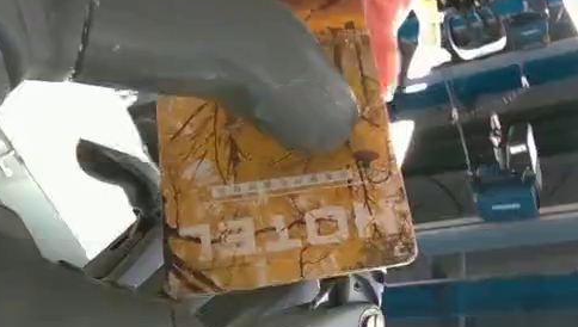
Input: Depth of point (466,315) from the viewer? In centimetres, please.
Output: 216.4 cm
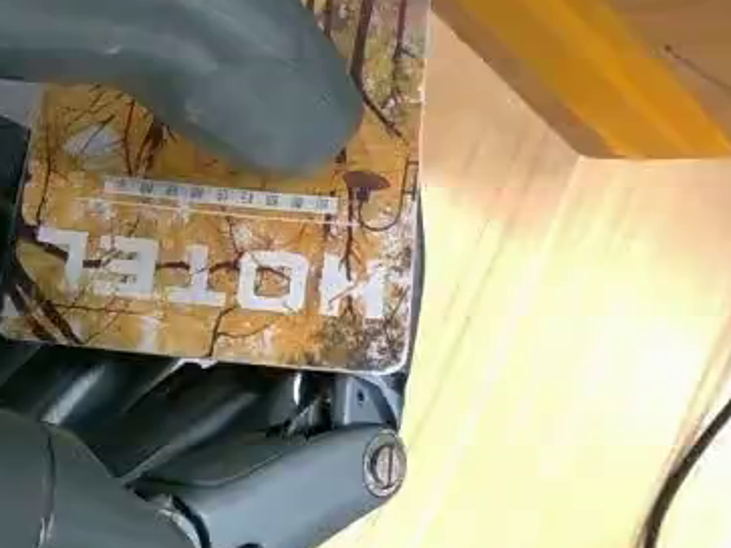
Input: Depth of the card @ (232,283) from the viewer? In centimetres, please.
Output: 11.9 cm
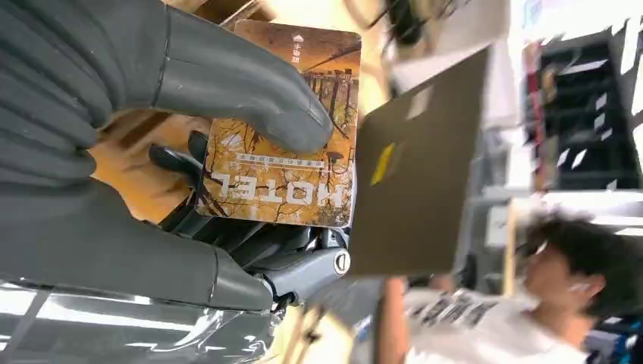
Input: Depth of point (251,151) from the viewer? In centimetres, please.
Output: 12.0 cm
